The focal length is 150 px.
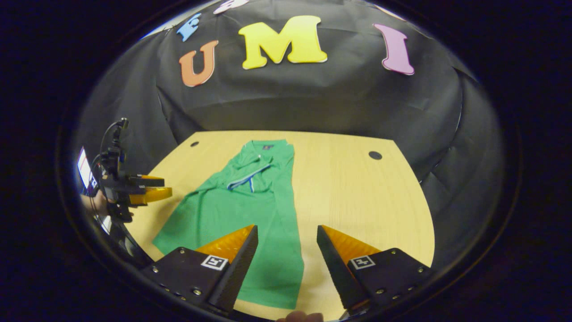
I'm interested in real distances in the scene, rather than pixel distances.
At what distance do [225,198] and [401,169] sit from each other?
548mm

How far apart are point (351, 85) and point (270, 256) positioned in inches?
24.79

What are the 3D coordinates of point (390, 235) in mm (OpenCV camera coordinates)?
(225, 174, 212)

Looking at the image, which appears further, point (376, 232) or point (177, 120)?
point (177, 120)

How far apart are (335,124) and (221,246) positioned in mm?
597

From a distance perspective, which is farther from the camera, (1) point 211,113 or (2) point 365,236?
(1) point 211,113

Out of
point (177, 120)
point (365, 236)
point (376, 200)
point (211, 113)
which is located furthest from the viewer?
point (177, 120)

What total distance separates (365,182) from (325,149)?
0.201 m

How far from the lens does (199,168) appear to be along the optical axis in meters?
0.457

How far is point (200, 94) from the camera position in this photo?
0.571 metres

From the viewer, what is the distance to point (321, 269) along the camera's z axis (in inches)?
7.42

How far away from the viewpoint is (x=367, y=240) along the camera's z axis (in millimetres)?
223

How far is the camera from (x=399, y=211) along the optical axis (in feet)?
0.831

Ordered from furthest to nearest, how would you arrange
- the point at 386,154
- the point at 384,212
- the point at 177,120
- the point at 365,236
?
the point at 177,120 → the point at 386,154 → the point at 384,212 → the point at 365,236

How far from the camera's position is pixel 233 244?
0.322ft

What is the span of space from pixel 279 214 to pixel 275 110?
480mm

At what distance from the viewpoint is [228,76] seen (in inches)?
19.54

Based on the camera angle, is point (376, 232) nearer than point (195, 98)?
Yes

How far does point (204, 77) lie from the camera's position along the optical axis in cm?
50.0

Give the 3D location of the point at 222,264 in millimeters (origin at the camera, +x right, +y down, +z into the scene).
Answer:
(-40, 70, 61)

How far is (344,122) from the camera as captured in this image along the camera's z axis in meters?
0.539

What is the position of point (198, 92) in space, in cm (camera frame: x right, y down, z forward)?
(-47.2, -43.9, 56.5)

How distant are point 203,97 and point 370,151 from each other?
0.832 m
